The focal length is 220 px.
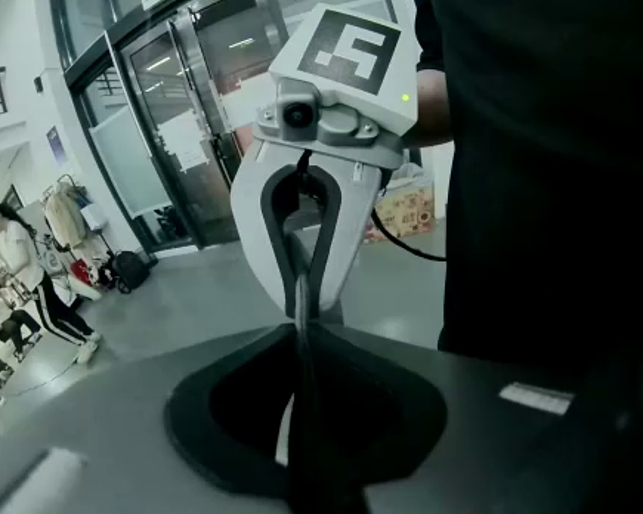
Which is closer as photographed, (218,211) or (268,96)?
(268,96)

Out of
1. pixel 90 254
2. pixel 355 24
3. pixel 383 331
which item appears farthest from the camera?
pixel 90 254

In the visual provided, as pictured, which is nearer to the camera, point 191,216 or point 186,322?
point 186,322

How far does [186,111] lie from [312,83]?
7.286 ft

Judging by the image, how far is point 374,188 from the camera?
0.140 m

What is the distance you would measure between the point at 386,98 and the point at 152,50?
252.3 centimetres

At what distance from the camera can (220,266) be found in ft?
6.844

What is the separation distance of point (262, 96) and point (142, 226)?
7.681 feet

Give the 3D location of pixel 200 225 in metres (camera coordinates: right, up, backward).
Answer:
(-1.395, 0.337, -2.323)

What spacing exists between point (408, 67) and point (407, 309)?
1356mm

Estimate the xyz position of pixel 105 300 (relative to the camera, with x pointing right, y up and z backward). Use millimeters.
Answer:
(-2534, -641, -1990)

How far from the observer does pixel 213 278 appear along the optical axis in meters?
1.954

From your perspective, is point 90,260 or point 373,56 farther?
point 90,260

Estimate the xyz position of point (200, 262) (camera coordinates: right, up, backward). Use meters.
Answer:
(-1.313, -0.088, -2.234)

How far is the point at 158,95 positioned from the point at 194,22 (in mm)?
753

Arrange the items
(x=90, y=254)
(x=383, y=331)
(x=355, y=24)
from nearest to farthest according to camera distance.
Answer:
(x=355, y=24), (x=383, y=331), (x=90, y=254)

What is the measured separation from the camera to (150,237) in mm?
2531

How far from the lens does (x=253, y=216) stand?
132 millimetres

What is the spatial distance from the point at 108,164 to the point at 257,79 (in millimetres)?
2106

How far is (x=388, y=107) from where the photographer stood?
0.372 feet

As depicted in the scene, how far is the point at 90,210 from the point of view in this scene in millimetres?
1581

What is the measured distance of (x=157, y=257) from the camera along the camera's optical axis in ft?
8.343

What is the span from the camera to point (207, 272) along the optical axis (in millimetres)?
2045
